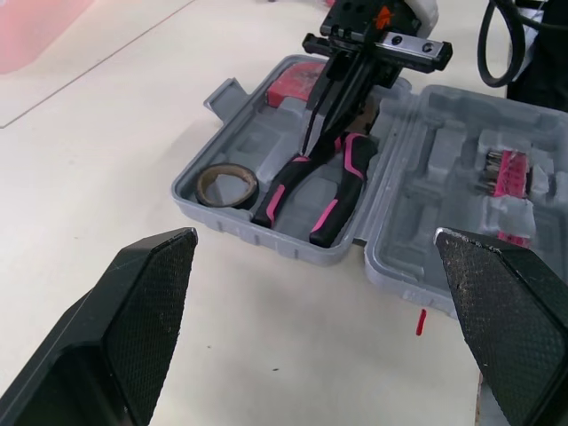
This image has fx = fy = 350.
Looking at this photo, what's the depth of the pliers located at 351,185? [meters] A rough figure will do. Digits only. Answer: 0.23
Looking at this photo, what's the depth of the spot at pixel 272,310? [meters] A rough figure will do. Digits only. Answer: 0.19
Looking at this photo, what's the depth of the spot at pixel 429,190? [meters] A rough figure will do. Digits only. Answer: 0.24
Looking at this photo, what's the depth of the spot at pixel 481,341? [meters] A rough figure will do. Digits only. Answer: 0.08
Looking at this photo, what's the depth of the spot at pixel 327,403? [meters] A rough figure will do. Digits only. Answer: 0.17
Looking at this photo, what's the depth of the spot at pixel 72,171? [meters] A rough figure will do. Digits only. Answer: 0.26
